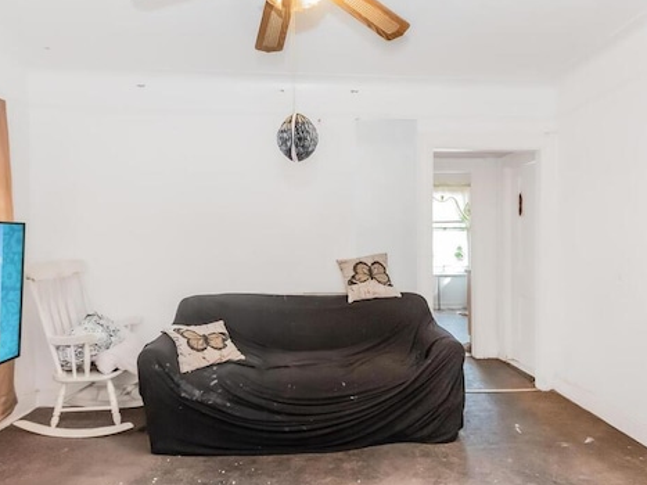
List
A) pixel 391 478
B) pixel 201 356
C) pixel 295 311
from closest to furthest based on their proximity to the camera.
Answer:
pixel 391 478 → pixel 201 356 → pixel 295 311

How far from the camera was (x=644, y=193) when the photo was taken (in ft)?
8.81

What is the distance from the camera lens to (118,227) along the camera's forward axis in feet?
12.2

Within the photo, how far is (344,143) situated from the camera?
3.80 metres

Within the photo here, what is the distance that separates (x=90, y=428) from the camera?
121 inches

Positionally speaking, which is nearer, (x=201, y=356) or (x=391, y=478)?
(x=391, y=478)

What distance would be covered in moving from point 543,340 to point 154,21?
11.6 feet

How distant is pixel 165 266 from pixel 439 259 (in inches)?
207

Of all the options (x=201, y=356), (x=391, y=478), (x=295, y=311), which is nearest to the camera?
(x=391, y=478)

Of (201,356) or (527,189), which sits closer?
(201,356)

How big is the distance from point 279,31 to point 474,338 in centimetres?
354

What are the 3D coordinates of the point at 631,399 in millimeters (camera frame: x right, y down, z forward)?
(1895, 968, 2756)

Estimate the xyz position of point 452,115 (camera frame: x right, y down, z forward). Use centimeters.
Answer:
(105, -102, 379)

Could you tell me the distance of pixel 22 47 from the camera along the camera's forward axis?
324cm

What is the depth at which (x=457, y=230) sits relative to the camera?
7896mm

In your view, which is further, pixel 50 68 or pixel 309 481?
pixel 50 68

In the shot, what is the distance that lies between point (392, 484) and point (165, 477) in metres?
1.18

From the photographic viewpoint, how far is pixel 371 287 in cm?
349

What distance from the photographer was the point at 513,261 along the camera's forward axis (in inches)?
170

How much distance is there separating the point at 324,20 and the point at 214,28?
2.18ft

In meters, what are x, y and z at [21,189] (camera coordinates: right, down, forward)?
(-2.18, -0.38, 3.57)

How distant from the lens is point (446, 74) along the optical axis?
356 centimetres

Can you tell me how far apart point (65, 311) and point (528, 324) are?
366cm
